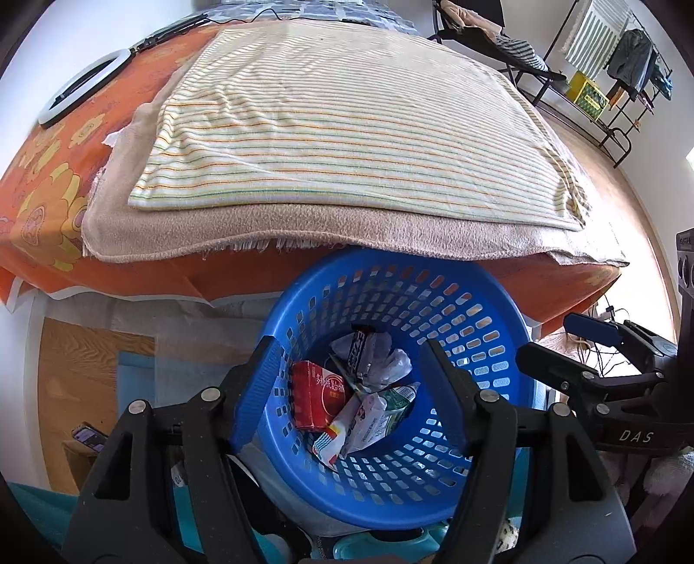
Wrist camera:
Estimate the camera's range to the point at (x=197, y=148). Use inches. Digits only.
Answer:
6.2
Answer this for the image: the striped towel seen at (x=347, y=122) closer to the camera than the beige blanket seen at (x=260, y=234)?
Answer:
No.
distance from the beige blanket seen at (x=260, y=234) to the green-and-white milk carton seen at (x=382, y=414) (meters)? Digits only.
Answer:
0.244
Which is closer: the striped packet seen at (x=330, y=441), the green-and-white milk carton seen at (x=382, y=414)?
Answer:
striped packet
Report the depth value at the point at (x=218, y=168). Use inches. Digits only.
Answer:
6.0
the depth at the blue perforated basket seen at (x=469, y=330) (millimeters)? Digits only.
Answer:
278
